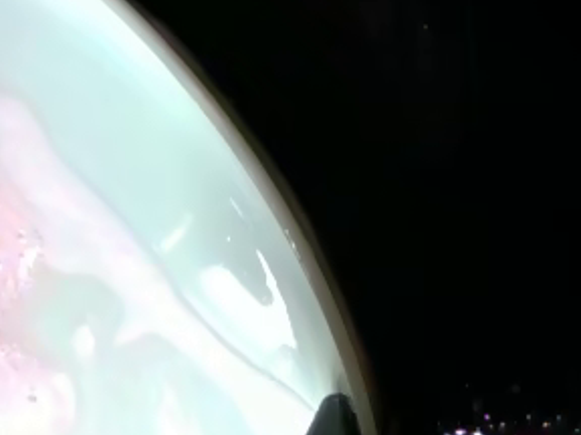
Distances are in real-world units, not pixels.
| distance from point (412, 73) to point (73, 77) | 0.048 m |
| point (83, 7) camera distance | 0.090 m |
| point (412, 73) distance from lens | 0.084 m |
